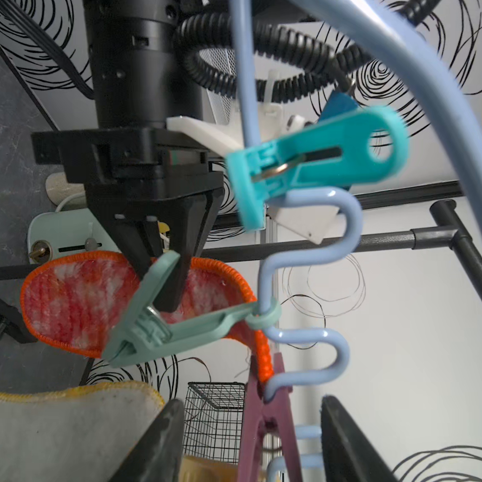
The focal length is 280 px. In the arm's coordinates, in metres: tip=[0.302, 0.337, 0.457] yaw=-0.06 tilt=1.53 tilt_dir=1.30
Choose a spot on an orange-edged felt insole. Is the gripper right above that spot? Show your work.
Orange-edged felt insole: pixel (77, 293)
Spot straight below the gripper: left of the picture
Offset right in the picture ~ 0.030 m
Offset up in the picture ~ 0.094 m
Picture right, in the arm's axes = (cos(yaw), sin(yaw)) = (cos(-0.06), sin(-0.06)) = (0.998, -0.060)
Picture up, in the arm's axes = (-sin(yaw), cos(yaw)) = (0.060, 0.998)
Move = offset right * picture right + offset up * picture up = 0.030 * (0.998, -0.060) + 0.094 * (0.060, 0.998) = (0.036, 0.092) m
New position = tip + move = (0.302, 0.337) + (0.036, 0.092) = (0.338, 0.429) m
Distance to move = sqrt(0.036**2 + 0.092**2) = 0.099 m
Lined up (within 0.02 m)? 0.099 >= 0.02, so no
